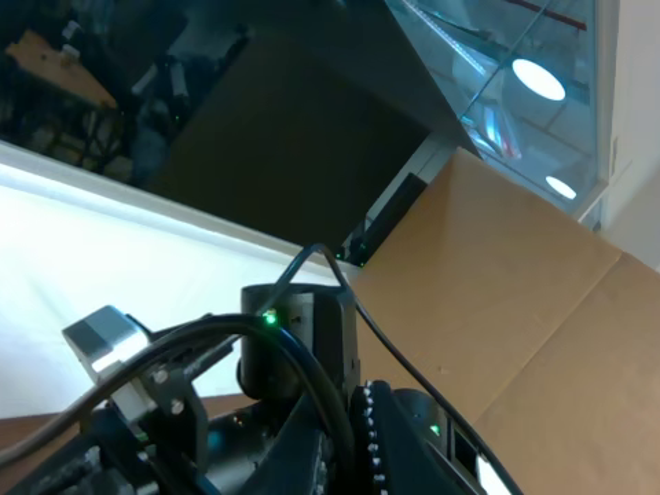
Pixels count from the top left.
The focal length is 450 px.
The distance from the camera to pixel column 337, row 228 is 102.8 centimeters.
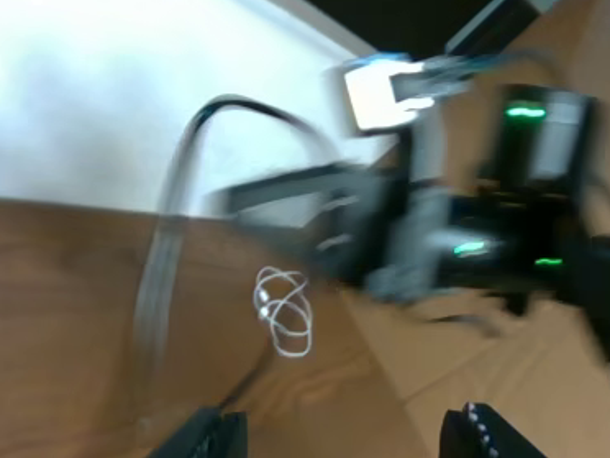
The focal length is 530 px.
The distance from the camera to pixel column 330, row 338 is 96.2 centimeters.
